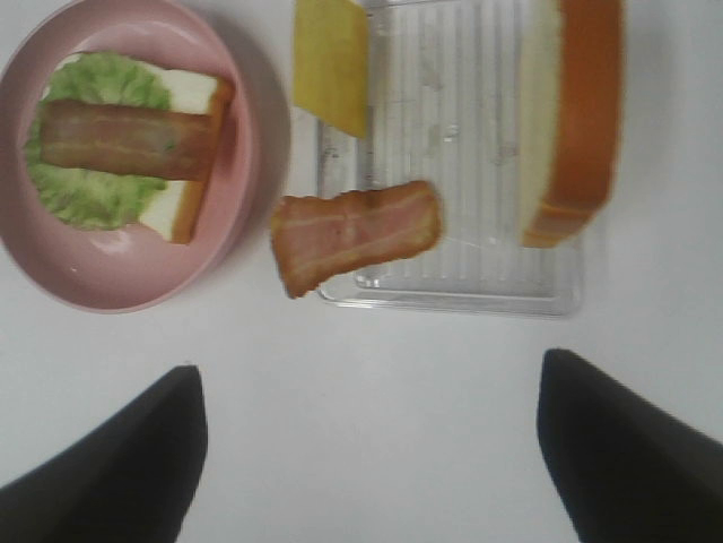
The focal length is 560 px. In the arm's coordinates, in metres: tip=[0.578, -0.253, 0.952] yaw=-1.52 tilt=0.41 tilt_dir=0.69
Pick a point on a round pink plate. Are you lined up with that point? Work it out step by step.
Round pink plate: pixel (121, 270)
Where the gripper would land: (444, 292)
Error right in the picture ~ -0.217 m
Error up in the picture ~ 0.007 m
Picture right, in the arm's axes = (cos(yaw), sin(yaw)) = (cos(-1.52), sin(-1.52)) = (0.051, -0.999)
Picture up, in the arm's axes = (-sin(yaw), cos(yaw)) = (0.999, 0.051)
Move = error right * picture right + error up * picture up = -0.217 * (0.051, -0.999) + 0.007 * (0.999, 0.051) = (-0.004, 0.217) m
New position = tip + move = (0.578, -0.253) + (-0.004, 0.217) = (0.574, -0.036) m
Length of the move = sqrt((-0.004)**2 + 0.217**2) = 0.217 m
Lined up (within 0.02 m)? 0.217 >= 0.02, so no
